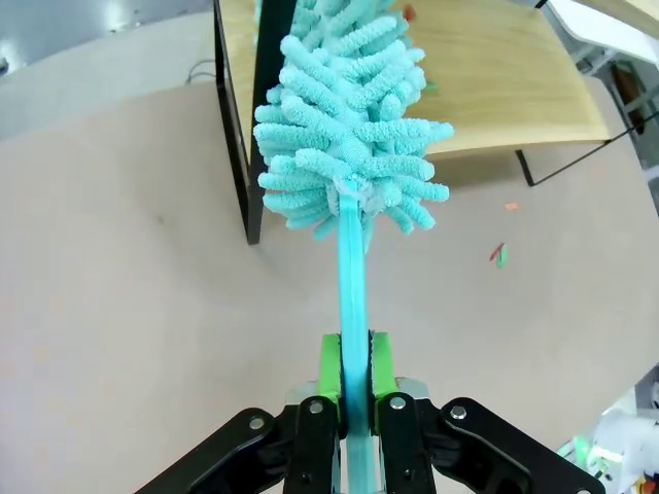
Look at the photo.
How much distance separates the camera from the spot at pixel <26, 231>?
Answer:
328mm.
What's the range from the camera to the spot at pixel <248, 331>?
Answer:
371mm.
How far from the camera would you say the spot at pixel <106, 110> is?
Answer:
377mm.
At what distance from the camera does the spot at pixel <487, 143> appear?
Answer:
291mm.
